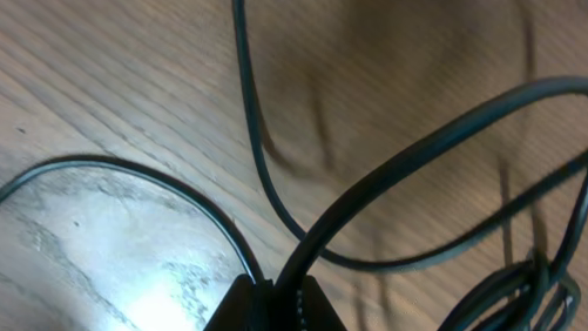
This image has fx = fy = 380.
**Question:** Do you think pixel (580, 299) or pixel (62, 96) is closer to the camera?
**Answer:** That's pixel (62, 96).

**Question:** Find the depth of pixel (278, 196).
**Answer:** It's about 18.6 cm away.

**Question:** How much is the distance from pixel (560, 256) to pixel (90, 15)?
**Answer:** About 26.3 cm.

**Question:** distance from camera to pixel (369, 143)?
**Answer:** 18.7 cm, roughly.

**Question:** Pixel (90, 15) — depth?
**Answer:** Pixel (90, 15) sits about 15.9 cm away.

**Question:** Straight-line distance, pixel (580, 299) to pixel (128, 220)?
**Answer:** approx 24.8 cm

**Question:** What's the distance to pixel (560, 256) from the camera position?
**Answer:** 21.1 cm or so.

**Question:** Determine whether pixel (128, 220) is positioned at a distance of less than 38 cm from the camera. (yes/no)
**Answer:** Yes

